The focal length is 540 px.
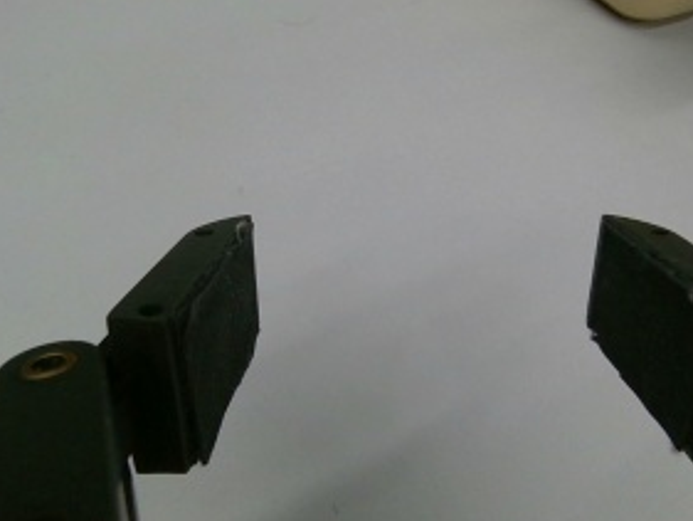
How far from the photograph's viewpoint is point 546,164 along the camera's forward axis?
0.211m

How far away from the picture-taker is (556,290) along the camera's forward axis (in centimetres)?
17.7

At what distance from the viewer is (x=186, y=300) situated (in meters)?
0.077

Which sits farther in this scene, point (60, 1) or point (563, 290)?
point (60, 1)

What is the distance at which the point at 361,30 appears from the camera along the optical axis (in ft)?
0.847

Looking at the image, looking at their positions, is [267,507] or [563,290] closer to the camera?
[267,507]

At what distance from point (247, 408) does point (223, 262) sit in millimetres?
75

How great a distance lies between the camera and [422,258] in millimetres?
183

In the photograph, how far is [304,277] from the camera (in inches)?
6.97

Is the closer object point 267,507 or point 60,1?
point 267,507

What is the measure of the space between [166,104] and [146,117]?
0.033ft

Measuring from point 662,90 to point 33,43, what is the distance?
286 mm

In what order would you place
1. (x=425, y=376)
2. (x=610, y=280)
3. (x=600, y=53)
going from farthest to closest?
1. (x=600, y=53)
2. (x=425, y=376)
3. (x=610, y=280)

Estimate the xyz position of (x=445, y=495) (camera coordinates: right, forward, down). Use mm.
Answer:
(26, 140, 62)

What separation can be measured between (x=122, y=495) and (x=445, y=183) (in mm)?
168

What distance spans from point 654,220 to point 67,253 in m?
0.209

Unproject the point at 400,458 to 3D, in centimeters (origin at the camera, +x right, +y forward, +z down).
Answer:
(1.5, 14.5, 5.4)

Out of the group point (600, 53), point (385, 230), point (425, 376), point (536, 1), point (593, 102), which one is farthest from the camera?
point (536, 1)

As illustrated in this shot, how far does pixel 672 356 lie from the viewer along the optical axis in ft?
0.257

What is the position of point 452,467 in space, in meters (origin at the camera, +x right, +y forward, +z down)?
(0.029, 0.144, 0.056)

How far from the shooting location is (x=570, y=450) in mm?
147

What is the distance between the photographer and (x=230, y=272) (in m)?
0.092

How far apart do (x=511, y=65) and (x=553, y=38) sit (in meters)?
0.036
